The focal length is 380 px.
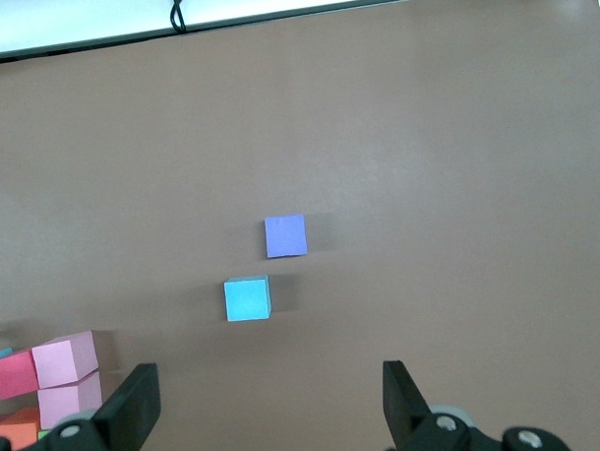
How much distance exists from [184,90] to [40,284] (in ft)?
1.31

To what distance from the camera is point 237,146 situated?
0.62 metres

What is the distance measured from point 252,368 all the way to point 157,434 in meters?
0.19

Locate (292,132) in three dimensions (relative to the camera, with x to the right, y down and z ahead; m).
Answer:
(-0.012, -0.152, 0.623)

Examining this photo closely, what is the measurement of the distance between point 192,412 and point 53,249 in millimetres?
353

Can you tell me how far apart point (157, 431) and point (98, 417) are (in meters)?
0.60

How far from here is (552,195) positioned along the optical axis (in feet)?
2.04

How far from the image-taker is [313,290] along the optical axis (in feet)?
2.04

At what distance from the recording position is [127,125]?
0.62 metres

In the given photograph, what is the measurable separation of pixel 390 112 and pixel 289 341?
40.7 cm

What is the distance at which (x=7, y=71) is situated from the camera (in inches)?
24.49

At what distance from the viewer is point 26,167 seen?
24.47 inches

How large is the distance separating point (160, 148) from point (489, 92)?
1.792 ft

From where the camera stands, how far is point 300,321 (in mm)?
620

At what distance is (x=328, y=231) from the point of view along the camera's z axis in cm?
62.1

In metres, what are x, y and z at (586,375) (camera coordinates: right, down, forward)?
(0.470, 0.246, 0.619)

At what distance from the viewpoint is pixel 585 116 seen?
62.2 centimetres

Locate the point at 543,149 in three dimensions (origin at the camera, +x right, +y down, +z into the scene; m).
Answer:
(0.398, -0.125, 0.622)
